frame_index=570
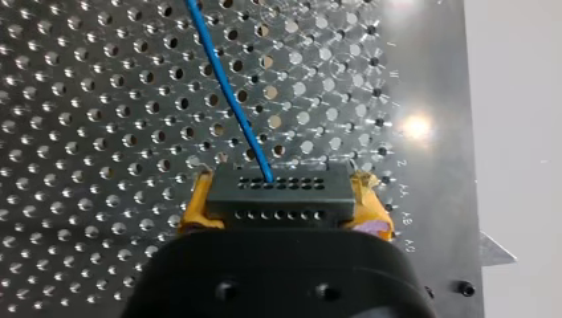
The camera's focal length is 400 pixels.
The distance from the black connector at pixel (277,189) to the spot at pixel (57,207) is 9.3 inches.
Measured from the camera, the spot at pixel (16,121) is 10.9 inches away.
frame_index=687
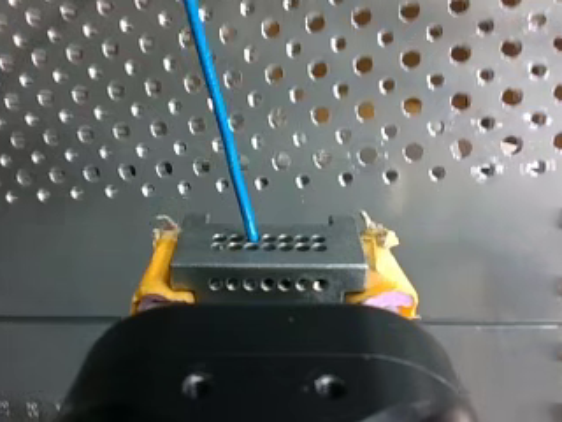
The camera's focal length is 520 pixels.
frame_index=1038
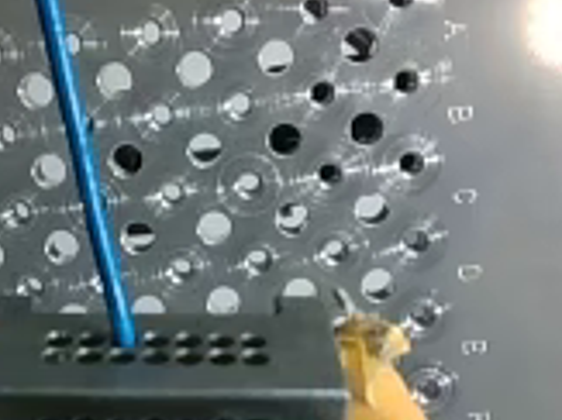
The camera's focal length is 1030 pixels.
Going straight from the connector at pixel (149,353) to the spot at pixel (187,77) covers 5.9 inches.
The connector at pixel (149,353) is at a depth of 4.6 inches.
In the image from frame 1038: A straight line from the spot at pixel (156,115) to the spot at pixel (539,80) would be 3.7 inches long.
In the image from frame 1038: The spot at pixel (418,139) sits 10.4 inches from the camera.
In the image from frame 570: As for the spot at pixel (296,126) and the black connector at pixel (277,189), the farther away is the spot at pixel (296,126).
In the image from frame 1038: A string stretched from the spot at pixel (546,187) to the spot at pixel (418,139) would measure 1.3 inches.
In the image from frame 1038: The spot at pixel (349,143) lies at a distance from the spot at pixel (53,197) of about 3.0 inches.
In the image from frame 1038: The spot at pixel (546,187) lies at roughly 10.5 inches from the camera.
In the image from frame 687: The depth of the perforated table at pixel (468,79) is 9.0 inches.
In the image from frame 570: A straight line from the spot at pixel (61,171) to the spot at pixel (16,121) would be 1.8 inches long.
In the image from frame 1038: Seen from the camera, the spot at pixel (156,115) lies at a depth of 10.2 inches.
